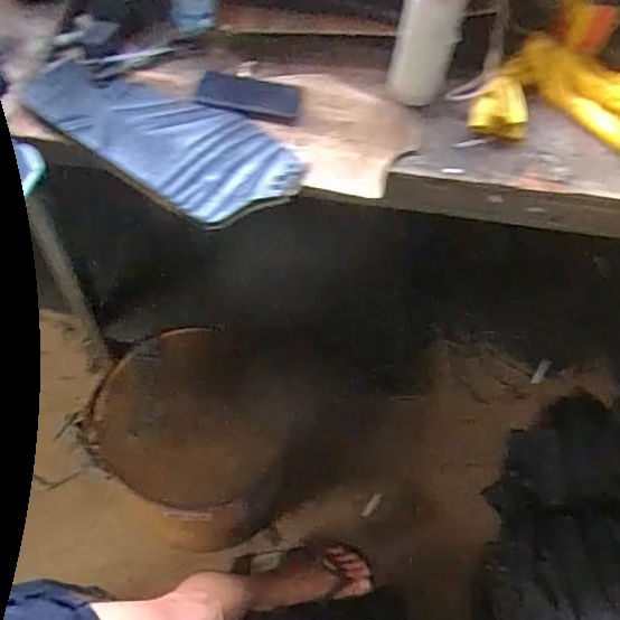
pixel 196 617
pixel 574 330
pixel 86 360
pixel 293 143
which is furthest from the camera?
pixel 574 330

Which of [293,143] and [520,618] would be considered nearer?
[293,143]

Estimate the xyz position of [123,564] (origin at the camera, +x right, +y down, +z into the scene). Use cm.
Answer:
(-39.5, 54.0, 132.4)

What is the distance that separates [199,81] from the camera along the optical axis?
947mm

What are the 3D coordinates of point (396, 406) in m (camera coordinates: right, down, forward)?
(0.218, 0.243, 1.567)

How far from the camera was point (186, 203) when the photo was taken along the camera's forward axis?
0.80 meters

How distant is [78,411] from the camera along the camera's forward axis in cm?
146.0

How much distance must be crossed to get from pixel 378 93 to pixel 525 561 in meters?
1.00

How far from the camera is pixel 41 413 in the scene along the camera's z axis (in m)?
1.46

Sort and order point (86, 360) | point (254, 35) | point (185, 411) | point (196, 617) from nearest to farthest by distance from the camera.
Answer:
point (196, 617), point (254, 35), point (185, 411), point (86, 360)

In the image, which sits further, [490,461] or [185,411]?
[490,461]

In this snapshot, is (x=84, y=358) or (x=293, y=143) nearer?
(x=293, y=143)

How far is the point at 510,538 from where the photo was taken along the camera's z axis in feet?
4.48

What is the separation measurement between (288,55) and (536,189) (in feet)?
1.48

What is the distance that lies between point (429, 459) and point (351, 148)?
873 mm

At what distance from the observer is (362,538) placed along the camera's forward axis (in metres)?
1.40

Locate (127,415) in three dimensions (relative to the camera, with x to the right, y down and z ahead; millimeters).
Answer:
(-332, 192, 1132)

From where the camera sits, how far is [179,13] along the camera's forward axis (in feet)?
3.41

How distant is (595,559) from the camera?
1289mm

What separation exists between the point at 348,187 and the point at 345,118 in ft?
0.50

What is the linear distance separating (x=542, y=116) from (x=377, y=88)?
25.5 centimetres

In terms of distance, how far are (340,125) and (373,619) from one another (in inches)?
38.68

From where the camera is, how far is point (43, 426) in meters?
1.43
